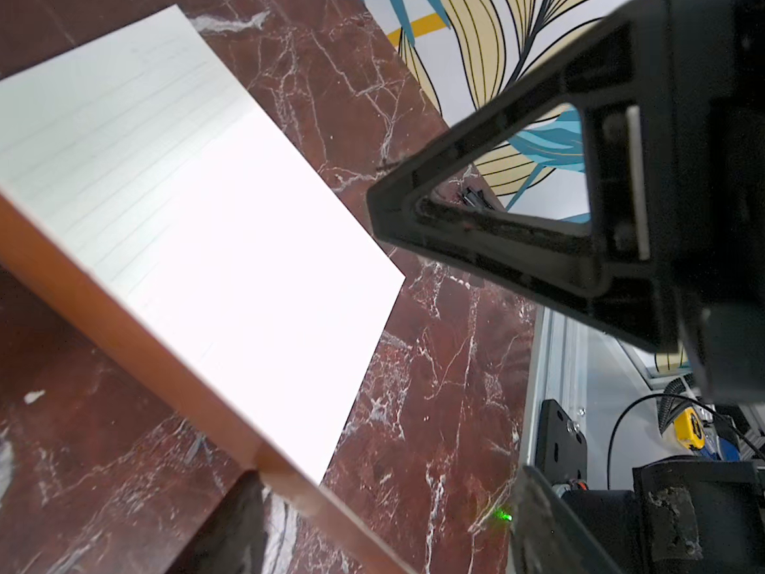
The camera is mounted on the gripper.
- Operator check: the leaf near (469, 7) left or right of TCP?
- The leaf near (469, 7)? right.
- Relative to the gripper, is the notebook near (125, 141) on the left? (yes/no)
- Yes.
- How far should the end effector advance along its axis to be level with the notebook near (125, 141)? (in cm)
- 13.9 centimetres ahead.
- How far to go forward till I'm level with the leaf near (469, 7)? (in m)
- Approximately 0.427 metres.
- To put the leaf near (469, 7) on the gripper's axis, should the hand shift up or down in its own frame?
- Shift up.
